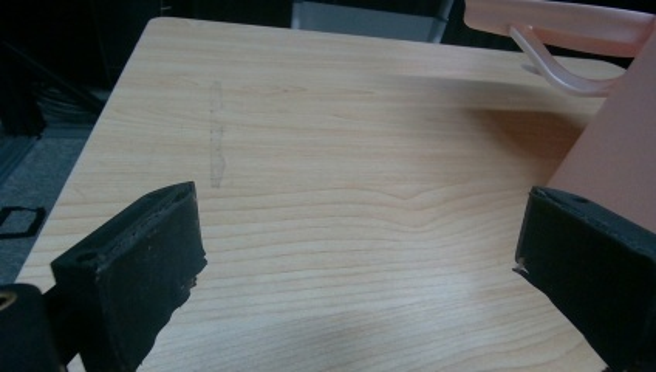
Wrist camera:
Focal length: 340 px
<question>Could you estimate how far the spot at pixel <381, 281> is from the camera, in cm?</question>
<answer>17.3</answer>
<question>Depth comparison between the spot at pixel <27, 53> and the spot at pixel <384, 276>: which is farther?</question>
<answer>spot at pixel <27, 53></answer>
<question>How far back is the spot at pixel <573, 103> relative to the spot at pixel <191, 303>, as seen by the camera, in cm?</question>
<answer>27.1</answer>
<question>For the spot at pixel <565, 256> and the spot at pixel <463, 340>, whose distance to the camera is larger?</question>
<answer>spot at pixel <463, 340></answer>
